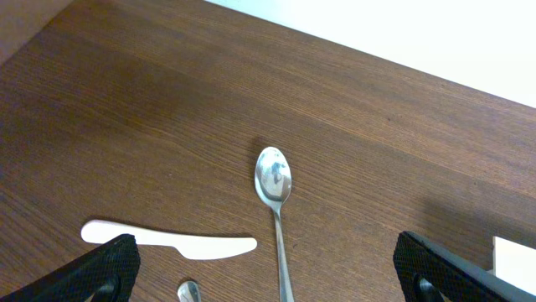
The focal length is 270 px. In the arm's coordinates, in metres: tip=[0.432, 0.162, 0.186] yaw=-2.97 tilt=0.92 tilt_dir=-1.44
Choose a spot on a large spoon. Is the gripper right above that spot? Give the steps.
Large spoon: at (274, 181)
Going straight down, the gripper lands at: (256, 274)
Error right in the image ~ 0.016 m
Error up in the image ~ 0.092 m
Image right, in the arm's axes = (cos(yaw), sin(yaw)) = (cos(-2.97), sin(-2.97)) = (-0.985, -0.171)
Image up, in the arm's axes = (-sin(yaw), cos(yaw)) = (0.171, -0.985)
Move = error right * image right + error up * image up = 0.016 * (-0.985, -0.171) + 0.092 * (0.171, -0.985) = (0.000, -0.093) m
New position = tip + move = (0.432, 0.162) + (0.000, -0.093) = (0.432, 0.069) m
Distance to move = sqrt(0.000**2 + (-0.093)**2) = 0.093 m
Lined up (within 0.02 m)? 0.093 >= 0.02, so no
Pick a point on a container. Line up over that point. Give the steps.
Container: at (512, 257)
Going straight down, the gripper lands at: (256, 274)
Error right in the image ~ 0.222 m
Error up in the image ~ 0.012 m
Image right, in the arm's axes = (cos(yaw), sin(yaw)) = (cos(-2.97), sin(-2.97)) = (-0.985, -0.171)
Image up, in the arm's axes = (-sin(yaw), cos(yaw)) = (0.171, -0.985)
Move = error right * image right + error up * image up = 0.222 * (-0.985, -0.171) + 0.012 * (0.171, -0.985) = (-0.217, -0.050) m
New position = tip + move = (0.432, 0.162) + (-0.217, -0.050) = (0.215, 0.112) m
Distance to move = sqrt((-0.217)**2 + (-0.050)**2) = 0.223 m
Lined up already (within 0.02 m)? 0.223 >= 0.02, so no
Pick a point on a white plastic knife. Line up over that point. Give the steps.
White plastic knife: at (167, 239)
Going straight down, the gripper lands at: (256, 274)
Error right in the image ~ -0.092 m
Error up in the image ~ 0.031 m
Image right, in the arm's axes = (cos(yaw), sin(yaw)) = (cos(-2.97), sin(-2.97)) = (-0.985, -0.171)
Image up, in the arm's axes = (-sin(yaw), cos(yaw)) = (0.171, -0.985)
Move = error right * image right + error up * image up = -0.092 * (-0.985, -0.171) + 0.031 * (0.171, -0.985) = (0.096, -0.015) m
New position = tip + move = (0.432, 0.162) + (0.096, -0.015) = (0.528, 0.147) m
Distance to move = sqrt(0.096**2 + (-0.015)**2) = 0.097 m
Lined up already (within 0.02 m)? 0.097 >= 0.02, so no
